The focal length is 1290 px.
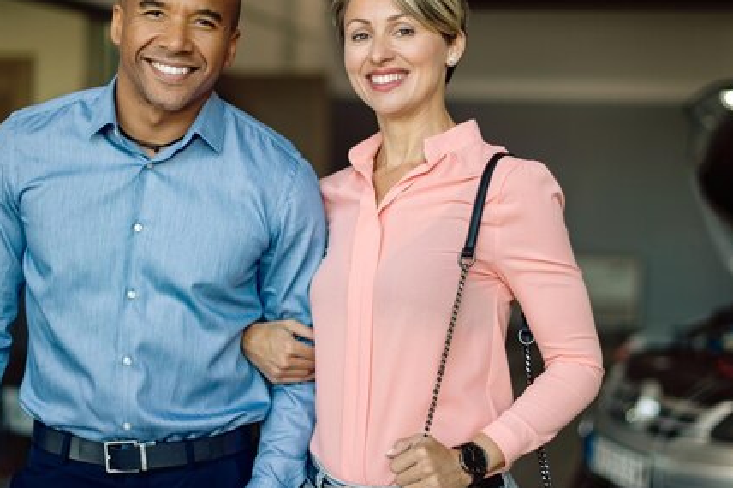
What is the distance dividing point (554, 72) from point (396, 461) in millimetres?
9410

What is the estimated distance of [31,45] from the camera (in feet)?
19.1

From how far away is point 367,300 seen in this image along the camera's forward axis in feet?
5.43

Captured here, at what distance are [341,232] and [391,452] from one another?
35 cm

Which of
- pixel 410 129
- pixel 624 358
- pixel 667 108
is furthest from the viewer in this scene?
pixel 667 108

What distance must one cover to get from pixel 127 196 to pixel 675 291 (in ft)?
30.2

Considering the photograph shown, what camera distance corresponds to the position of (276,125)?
284 inches

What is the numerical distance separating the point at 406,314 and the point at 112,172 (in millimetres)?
482

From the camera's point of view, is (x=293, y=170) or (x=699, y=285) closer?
(x=293, y=170)

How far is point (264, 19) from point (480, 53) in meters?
3.62

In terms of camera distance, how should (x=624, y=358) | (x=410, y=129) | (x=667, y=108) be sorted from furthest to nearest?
1. (x=667, y=108)
2. (x=624, y=358)
3. (x=410, y=129)

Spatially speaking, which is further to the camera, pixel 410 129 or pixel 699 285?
pixel 699 285

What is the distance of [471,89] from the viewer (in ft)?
35.2

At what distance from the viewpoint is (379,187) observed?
176 centimetres

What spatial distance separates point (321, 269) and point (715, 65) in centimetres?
921

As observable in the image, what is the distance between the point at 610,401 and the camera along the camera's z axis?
4694 mm

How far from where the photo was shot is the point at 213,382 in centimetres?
182

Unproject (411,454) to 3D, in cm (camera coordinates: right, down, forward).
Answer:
(5, 25, 151)

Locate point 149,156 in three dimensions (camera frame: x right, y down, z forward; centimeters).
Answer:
(-31, -12, 184)

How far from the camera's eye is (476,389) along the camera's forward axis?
1.68 metres

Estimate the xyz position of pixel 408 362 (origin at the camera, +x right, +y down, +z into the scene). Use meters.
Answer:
(0.05, 0.15, 1.65)

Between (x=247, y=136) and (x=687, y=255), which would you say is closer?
(x=247, y=136)

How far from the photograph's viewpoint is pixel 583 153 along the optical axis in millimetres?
10628
